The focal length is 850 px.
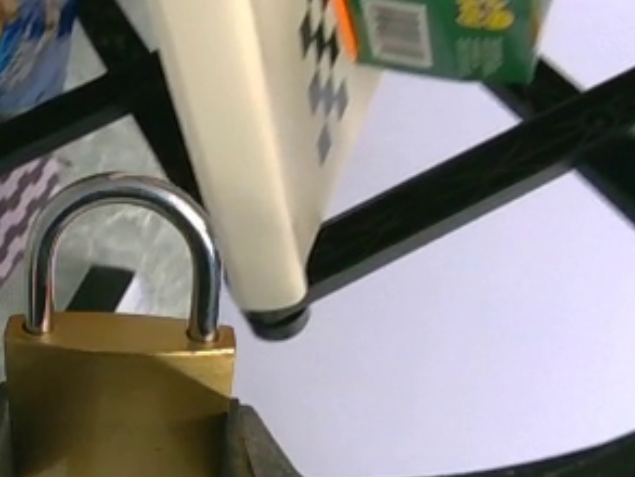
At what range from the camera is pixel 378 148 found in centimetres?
89.9

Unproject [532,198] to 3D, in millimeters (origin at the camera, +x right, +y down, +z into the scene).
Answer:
(198, -36, 856)

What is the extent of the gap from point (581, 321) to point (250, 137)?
0.620 m

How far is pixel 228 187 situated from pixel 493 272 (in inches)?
23.65

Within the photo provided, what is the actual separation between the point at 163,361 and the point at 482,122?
78.3 cm

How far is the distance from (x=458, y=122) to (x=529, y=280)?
172mm

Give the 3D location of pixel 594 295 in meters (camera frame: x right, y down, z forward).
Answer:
(0.247, 0.054, 0.821)

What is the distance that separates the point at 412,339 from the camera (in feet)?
2.786

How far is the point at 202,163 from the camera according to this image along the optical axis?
27.0 cm

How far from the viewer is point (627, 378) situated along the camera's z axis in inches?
31.50

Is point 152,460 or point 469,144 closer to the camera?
point 152,460

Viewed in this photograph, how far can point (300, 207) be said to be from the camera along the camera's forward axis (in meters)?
0.308

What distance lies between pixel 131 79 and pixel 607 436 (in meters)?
0.574

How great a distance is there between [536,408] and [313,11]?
596 mm

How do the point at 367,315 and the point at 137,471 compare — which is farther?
the point at 367,315

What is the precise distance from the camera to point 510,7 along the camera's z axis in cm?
30.7

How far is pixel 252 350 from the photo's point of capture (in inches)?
34.71

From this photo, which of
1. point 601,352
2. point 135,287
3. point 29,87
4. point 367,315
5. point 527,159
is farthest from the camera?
point 367,315

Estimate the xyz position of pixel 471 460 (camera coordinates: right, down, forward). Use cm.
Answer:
(14.1, 20.8, 81.2)

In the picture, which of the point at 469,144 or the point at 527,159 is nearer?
the point at 527,159

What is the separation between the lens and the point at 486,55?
331 millimetres

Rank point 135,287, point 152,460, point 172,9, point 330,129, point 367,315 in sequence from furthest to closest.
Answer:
point 367,315 > point 135,287 > point 330,129 > point 172,9 > point 152,460

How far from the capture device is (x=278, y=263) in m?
0.308
